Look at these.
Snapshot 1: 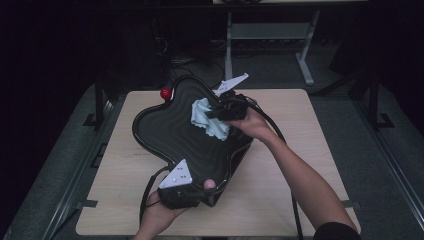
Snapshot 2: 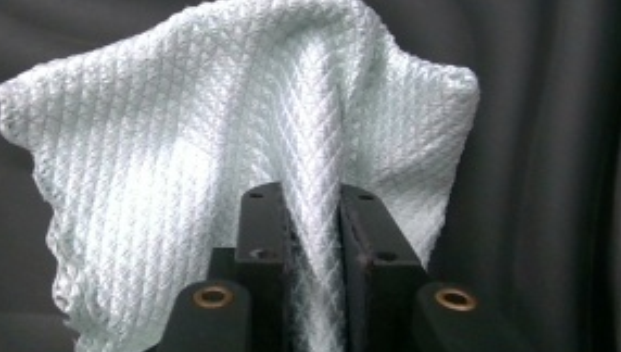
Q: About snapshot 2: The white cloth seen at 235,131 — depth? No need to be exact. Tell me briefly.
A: Approximately 12 centimeters.
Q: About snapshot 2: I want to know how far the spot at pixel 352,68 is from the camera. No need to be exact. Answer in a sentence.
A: The spot at pixel 352,68 sits about 12 centimeters away.
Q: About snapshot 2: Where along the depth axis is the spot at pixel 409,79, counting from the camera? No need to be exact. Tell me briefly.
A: Close to 14 centimeters.
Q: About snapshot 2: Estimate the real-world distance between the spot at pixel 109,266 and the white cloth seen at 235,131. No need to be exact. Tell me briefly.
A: roughly 5 centimeters
